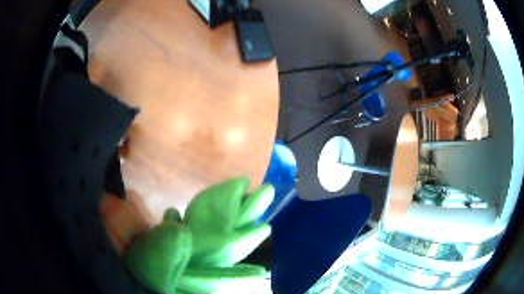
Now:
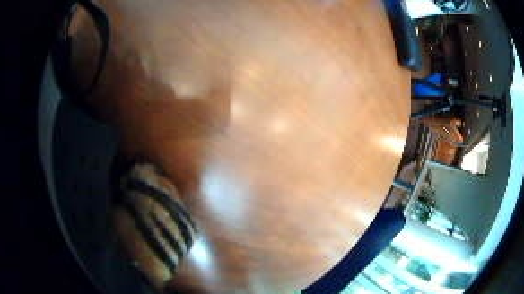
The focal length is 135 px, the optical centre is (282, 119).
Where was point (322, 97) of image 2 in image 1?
[166, 103]
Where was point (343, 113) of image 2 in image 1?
[178, 108]
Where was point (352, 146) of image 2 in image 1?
[188, 124]
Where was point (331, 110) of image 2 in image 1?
[170, 107]
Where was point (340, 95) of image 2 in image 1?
[175, 100]
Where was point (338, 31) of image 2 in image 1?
[176, 72]
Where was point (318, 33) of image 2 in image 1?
[165, 77]
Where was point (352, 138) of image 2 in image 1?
[187, 120]
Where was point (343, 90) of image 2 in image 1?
[177, 97]
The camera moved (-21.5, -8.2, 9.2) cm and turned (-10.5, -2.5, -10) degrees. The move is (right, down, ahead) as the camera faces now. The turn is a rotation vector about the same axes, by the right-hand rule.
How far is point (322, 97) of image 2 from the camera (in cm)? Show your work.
In image 1: (166, 103)
Lens distortion: too large to triangulate
Estimated depth ≈ 9.6 cm
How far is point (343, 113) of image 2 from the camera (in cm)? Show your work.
In image 1: (178, 108)
Lens distortion: too large to triangulate
Estimated depth ≈ 10.7 cm
